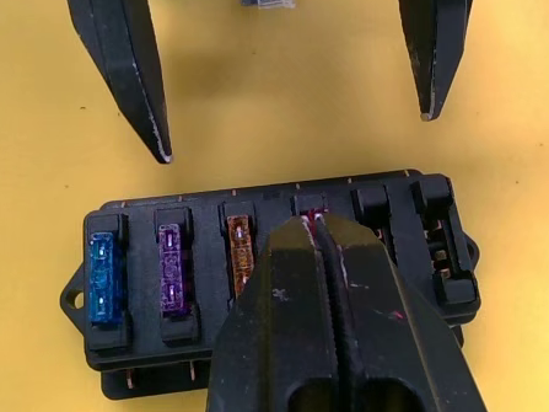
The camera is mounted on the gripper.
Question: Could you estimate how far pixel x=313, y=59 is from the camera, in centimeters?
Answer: The depth of pixel x=313, y=59 is 15.5 cm.

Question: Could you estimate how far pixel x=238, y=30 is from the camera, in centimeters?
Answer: The depth of pixel x=238, y=30 is 15.8 cm.

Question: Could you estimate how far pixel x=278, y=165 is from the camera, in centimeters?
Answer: The depth of pixel x=278, y=165 is 14.5 cm.

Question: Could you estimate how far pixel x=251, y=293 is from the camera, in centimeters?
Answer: The depth of pixel x=251, y=293 is 7.1 cm.

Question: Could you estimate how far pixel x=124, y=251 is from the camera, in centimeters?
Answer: The depth of pixel x=124, y=251 is 11.4 cm.

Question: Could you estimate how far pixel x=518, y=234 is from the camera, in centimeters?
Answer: The depth of pixel x=518, y=234 is 14.0 cm.

